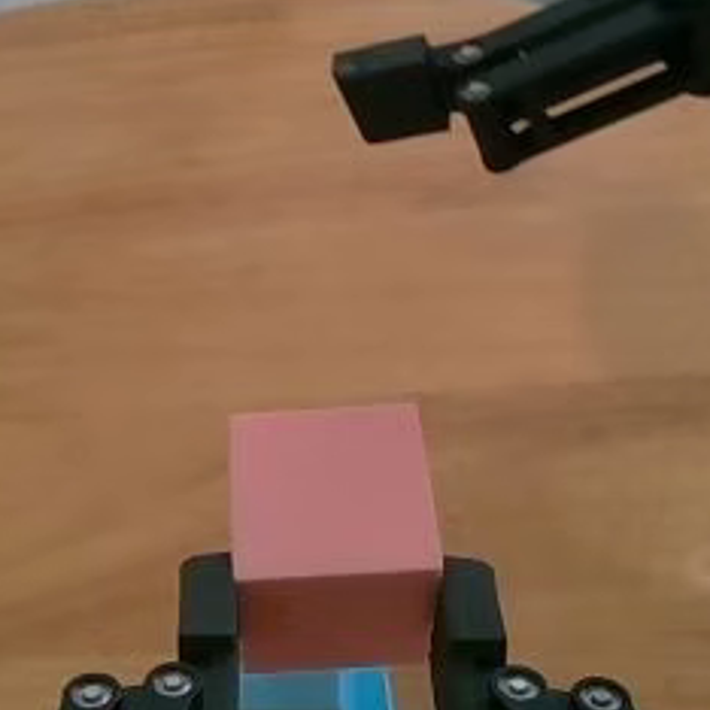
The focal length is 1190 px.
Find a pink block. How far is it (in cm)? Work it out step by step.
Position in the image: (332, 514)
Opposite edges: (327, 411), (344, 662)
Apparent size = sqrt((344 - 327)**2 + (662 - 411)**2) = 252 px
Physical size ~ 3.9 cm
Distance from the camera = focal length * physical size / apparent size = 1190 * 3.9 / 252 = 18.4 cm
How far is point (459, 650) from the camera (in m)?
0.162
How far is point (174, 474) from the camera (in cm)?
32.3
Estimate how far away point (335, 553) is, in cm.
17.3
